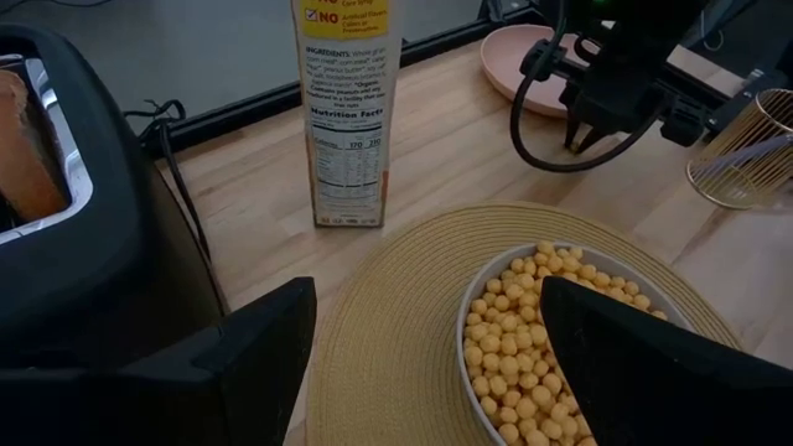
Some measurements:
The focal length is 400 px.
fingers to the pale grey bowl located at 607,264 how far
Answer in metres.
roughly 0.244m
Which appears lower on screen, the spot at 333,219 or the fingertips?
In the picture, the fingertips appear lower than the spot at 333,219.
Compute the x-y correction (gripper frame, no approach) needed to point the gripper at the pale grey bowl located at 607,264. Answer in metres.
It's 0.147m to the right and 0.075m down.
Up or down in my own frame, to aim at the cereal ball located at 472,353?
The gripper should go down.
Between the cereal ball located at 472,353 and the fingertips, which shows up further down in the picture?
In the picture, the cereal ball located at 472,353 appears further down.
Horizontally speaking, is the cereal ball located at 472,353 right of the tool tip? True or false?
True
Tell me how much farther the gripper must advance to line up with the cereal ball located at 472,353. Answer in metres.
Approx. 0.111m.
